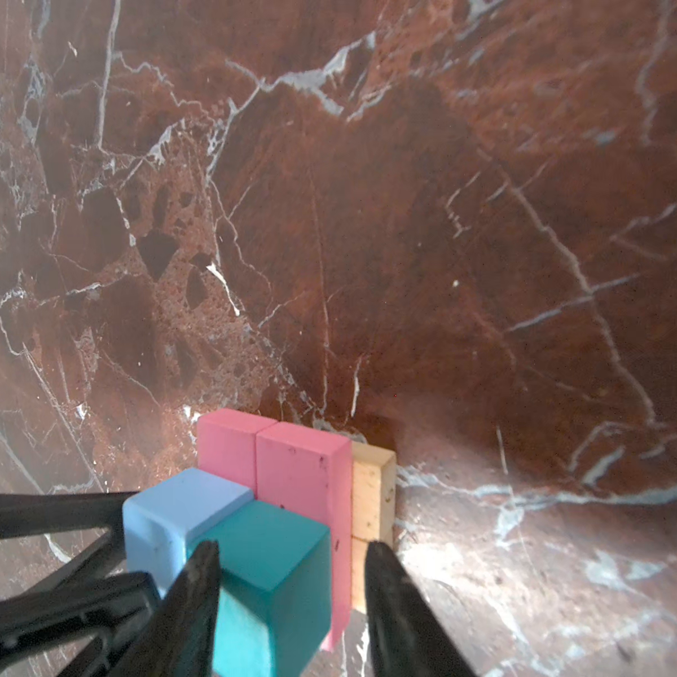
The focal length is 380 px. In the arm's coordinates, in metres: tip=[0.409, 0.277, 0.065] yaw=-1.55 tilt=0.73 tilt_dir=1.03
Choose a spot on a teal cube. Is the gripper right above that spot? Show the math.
Teal cube: pixel (273, 624)
Where the gripper would land: (293, 551)
Gap right in the image: about 0.002 m
Gap up in the image: about -0.012 m
Image right, in the arm's axes = (cos(yaw), sin(yaw)) = (cos(-1.55), sin(-1.55)) = (0.021, -1.000)
Image up, in the arm's axes = (-sin(yaw), cos(yaw)) = (1.000, 0.021)
Move = gap right * image right + gap up * image up = 0.002 * (0.021, -1.000) + (-0.012) * (1.000, 0.021) = (-0.012, -0.002) m
Target = tip + move = (0.409, 0.277) + (-0.012, -0.002) = (0.397, 0.275) m
Distance to move = sqrt((-0.012)^2 + (-0.002)^2) = 0.012 m
Lined up (within 0.02 m)? 0.012 < 0.02, so yes
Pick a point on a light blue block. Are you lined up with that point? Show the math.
Light blue block: pixel (168, 515)
Where the gripper would land: (293, 551)
Gap right in the image: about -0.040 m
Gap up in the image: about 0.000 m
Image right, in the arm's axes = (cos(yaw), sin(yaw)) = (cos(-1.55), sin(-1.55)) = (0.021, -1.000)
Image up, in the arm's axes = (-sin(yaw), cos(yaw)) = (1.000, 0.021)
Move = gap right * image right + gap up * image up = -0.040 * (0.021, -1.000) + 0.000 * (1.000, 0.021) = (-0.001, 0.040) m
Target = tip + move = (0.409, 0.277) + (-0.001, 0.040) = (0.408, 0.317) m
Distance to move = sqrt((-0.001)^2 + 0.040^2) = 0.040 m
Lined up (within 0.02 m)? 0.040 >= 0.02, so no
